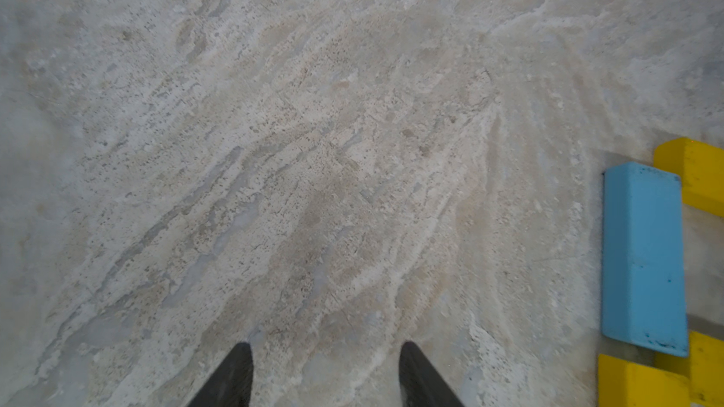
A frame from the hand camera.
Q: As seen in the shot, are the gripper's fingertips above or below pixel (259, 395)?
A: The gripper's fingertips appear above pixel (259, 395) in the shot.
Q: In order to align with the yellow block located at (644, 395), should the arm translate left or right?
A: The answer is right.
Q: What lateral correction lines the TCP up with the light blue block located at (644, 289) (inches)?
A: Something like 6.1 in right.
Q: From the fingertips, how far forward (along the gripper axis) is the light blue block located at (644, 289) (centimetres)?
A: 4.3 cm or so.
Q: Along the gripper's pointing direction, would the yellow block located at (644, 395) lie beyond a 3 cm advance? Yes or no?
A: No.
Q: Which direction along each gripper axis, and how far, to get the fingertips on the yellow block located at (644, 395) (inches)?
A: You'd move 5.7 in right, 1.9 in down and 0.6 in forward.
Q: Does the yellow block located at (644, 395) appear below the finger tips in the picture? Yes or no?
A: Yes.
